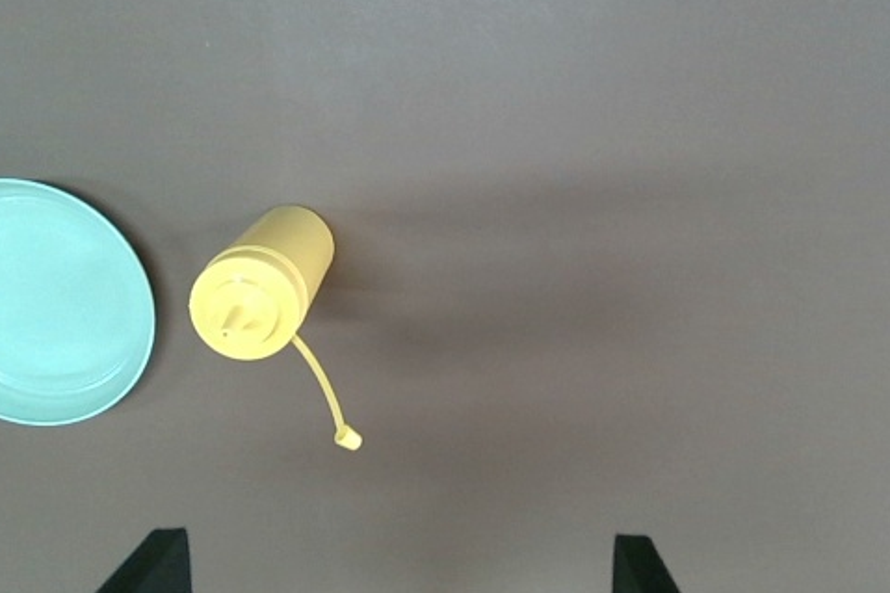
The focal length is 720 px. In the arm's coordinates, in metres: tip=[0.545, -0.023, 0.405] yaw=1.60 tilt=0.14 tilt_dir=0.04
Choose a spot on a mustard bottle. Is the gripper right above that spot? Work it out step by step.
Mustard bottle: pixel (261, 285)
Spot straight below the gripper: (435, 230)
Error right in the image ~ -0.095 m
Error up in the image ~ 0.000 m
Image right, in the arm's axes = (cos(yaw), sin(yaw)) = (cos(1.60), sin(1.60)) = (-0.029, 1.000)
Image up, in the arm's axes = (-sin(yaw), cos(yaw)) = (-1.000, -0.029)
Move = error right * image right + error up * image up = -0.095 * (-0.029, 1.000) + 0.000 * (-1.000, -0.029) = (0.003, -0.095) m
New position = tip + move = (0.545, -0.023) + (0.003, -0.095) = (0.548, -0.118) m
Distance to move = sqrt(0.003**2 + (-0.095)**2) = 0.095 m
Lined up (within 0.02 m)? 0.095 >= 0.02, so no
